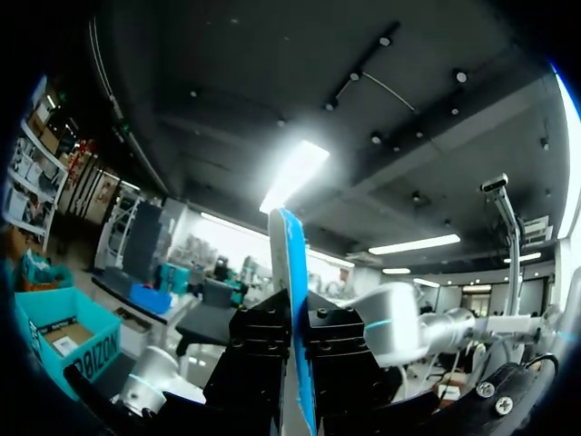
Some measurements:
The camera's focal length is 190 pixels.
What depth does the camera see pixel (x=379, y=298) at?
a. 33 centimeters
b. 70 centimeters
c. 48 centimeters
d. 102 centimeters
a
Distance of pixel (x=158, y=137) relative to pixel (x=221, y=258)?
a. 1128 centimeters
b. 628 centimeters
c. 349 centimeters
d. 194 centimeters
c
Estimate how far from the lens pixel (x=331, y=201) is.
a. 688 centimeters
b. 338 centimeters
b
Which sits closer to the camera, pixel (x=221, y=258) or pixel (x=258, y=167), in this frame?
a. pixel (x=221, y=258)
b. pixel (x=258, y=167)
b
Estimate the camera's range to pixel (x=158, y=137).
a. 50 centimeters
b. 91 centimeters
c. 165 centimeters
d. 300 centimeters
d
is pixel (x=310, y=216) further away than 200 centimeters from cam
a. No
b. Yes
b
